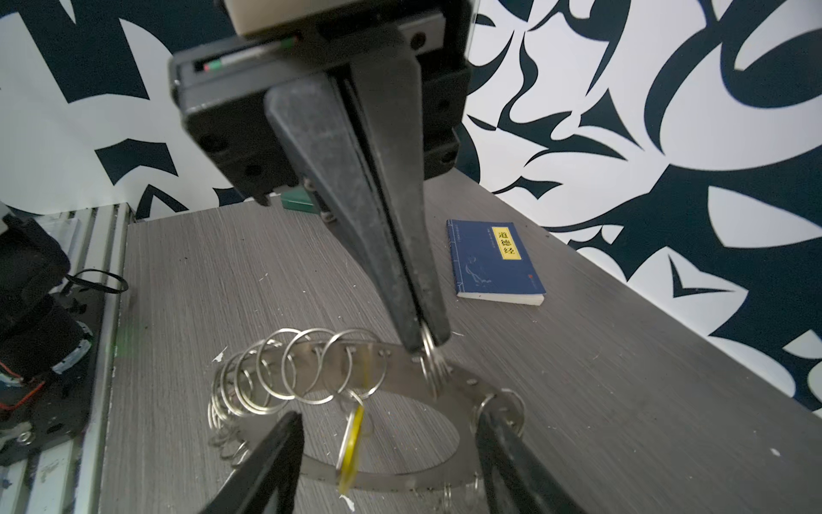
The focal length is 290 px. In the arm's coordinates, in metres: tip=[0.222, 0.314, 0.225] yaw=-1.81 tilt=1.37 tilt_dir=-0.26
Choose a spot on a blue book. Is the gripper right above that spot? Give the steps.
Blue book: at (493, 262)
Spot straight below the gripper: below the picture
Error right in the picture ~ 0.188 m
Error up in the picture ~ 0.330 m
Picture right, in the arm's axes = (cos(yaw), sin(yaw)) = (cos(-1.81), sin(-1.81)) = (-0.237, -0.972)
Picture up, in the arm's axes = (-sin(yaw), cos(yaw)) = (0.972, -0.237)
Move = error right * picture right + error up * picture up = 0.188 * (-0.237, -0.972) + 0.330 * (0.972, -0.237) = (0.276, -0.261) m
Target = tip + move = (0.222, 0.314) + (0.276, -0.261) = (0.498, 0.053) m
Length of the move = sqrt(0.276**2 + (-0.261)**2) = 0.380 m
Lined up (within 0.02 m)? 0.380 >= 0.02, so no
